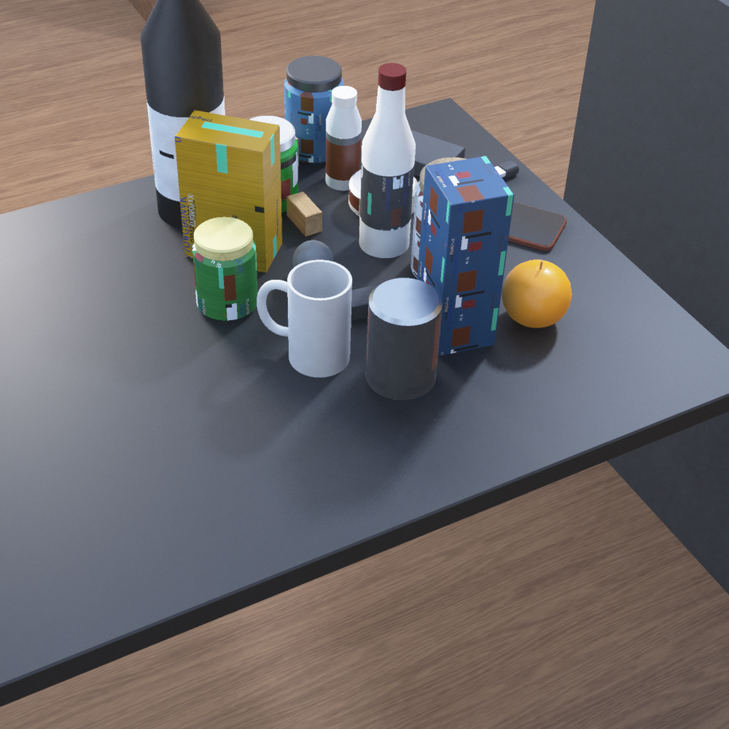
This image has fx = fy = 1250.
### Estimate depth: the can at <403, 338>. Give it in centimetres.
Approx. 123 centimetres

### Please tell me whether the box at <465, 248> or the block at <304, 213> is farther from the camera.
The block

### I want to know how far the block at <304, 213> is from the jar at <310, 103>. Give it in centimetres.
Approx. 16 centimetres

